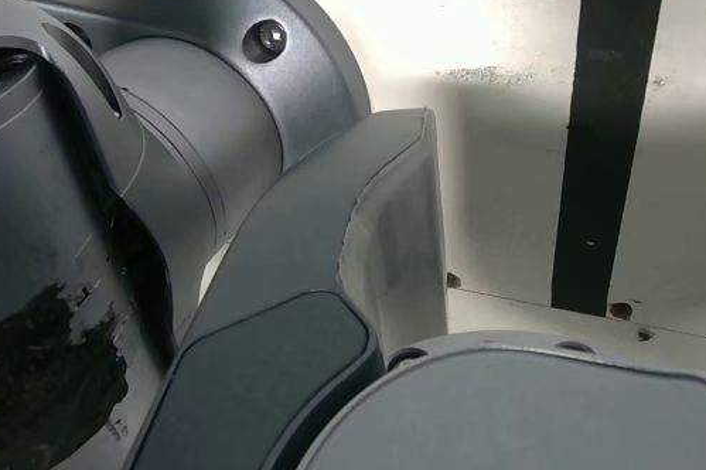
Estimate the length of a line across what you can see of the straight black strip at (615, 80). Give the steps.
Actual size ≈ 2.0 cm
Endpoints: (574, 73), (645, 85)
Apparent size = √((645 − 574)² + (85 − 73)²) = 72 px
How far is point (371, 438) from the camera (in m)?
0.054
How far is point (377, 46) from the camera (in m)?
0.171
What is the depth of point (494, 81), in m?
0.166
